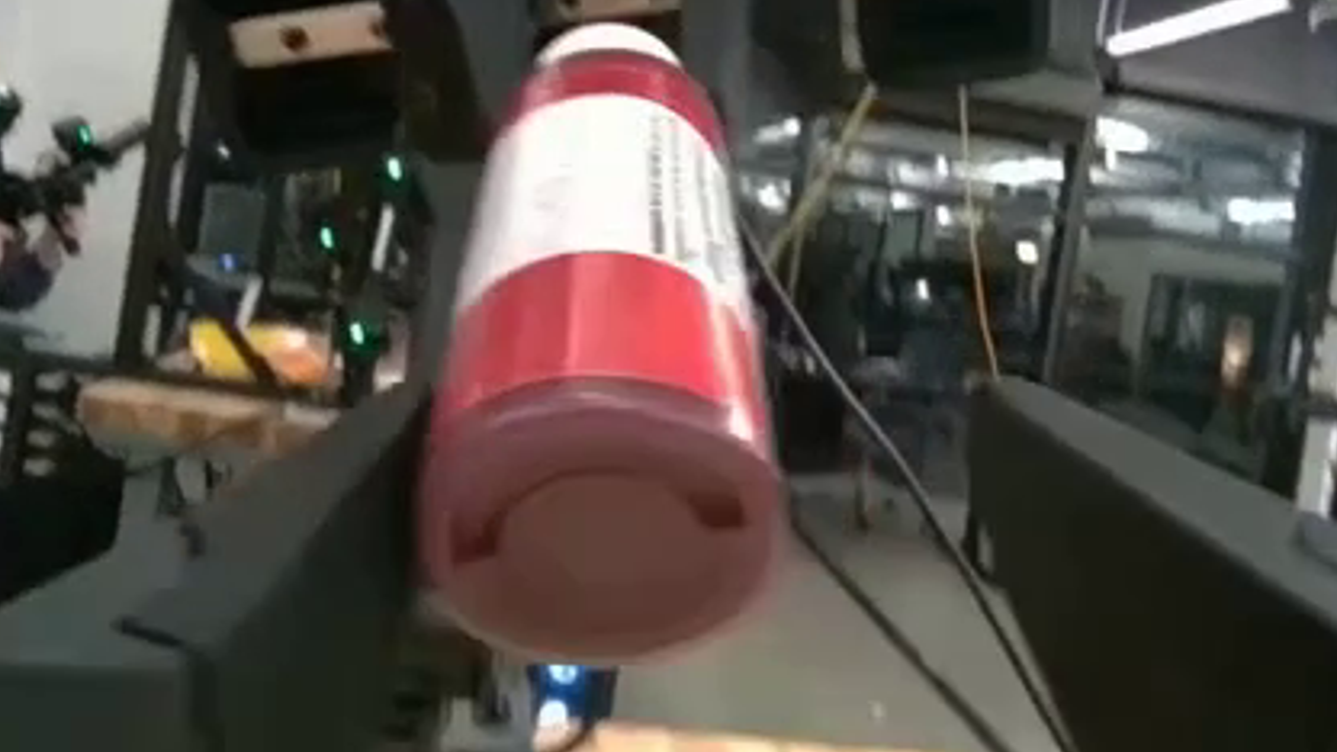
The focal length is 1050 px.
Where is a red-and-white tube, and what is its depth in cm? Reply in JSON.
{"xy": [605, 519], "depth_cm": 8.8}
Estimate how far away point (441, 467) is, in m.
0.087
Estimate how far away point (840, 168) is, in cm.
471.6
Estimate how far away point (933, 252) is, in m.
4.710
